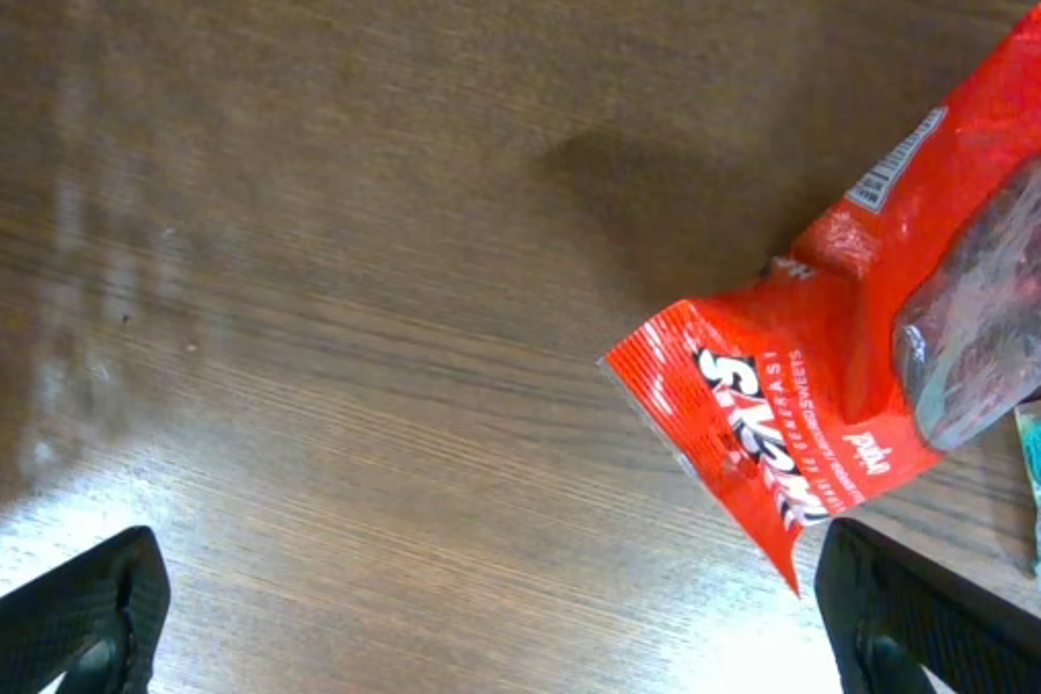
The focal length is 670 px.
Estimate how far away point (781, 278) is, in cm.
20.3
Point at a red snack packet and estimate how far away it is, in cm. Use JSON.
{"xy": [816, 376], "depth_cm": 18.1}
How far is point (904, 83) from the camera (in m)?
0.211
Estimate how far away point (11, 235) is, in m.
0.259
